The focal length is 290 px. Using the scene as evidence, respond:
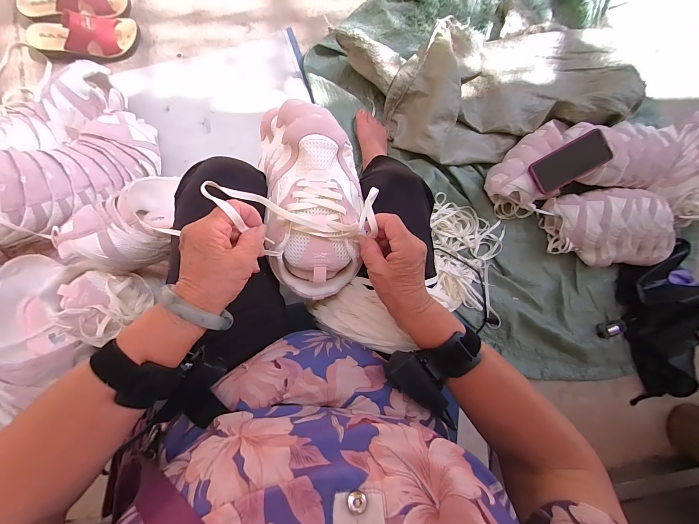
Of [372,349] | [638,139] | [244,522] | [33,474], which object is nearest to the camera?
[244,522]

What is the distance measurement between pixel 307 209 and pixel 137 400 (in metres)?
0.23

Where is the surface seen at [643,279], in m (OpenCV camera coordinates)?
(0.828, 0.048, 0.827)

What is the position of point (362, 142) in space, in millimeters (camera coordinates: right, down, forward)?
(33, -298, 734)

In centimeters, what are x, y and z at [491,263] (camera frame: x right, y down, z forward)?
(39.0, 0.3, 81.0)

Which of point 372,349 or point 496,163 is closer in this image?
point 372,349

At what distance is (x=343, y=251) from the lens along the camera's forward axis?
0.35 m

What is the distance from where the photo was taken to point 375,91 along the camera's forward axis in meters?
0.79

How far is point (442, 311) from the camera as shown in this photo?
1.013 feet

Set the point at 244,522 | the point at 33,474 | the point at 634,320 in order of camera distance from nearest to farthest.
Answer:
the point at 244,522 → the point at 33,474 → the point at 634,320

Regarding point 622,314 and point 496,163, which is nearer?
point 496,163

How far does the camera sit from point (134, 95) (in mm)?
690

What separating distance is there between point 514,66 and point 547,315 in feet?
2.21

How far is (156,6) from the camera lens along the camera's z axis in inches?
28.24

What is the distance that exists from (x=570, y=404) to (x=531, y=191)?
0.60m

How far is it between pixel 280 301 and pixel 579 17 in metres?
1.12

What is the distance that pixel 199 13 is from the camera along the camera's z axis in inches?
28.89

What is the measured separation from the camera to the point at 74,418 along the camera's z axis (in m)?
0.20

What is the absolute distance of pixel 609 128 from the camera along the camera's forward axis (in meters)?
0.71

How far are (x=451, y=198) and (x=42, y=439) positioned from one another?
2.648ft

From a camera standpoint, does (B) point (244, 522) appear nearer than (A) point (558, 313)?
Yes

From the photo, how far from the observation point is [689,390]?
82.8 centimetres

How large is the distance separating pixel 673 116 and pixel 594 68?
0.34 m
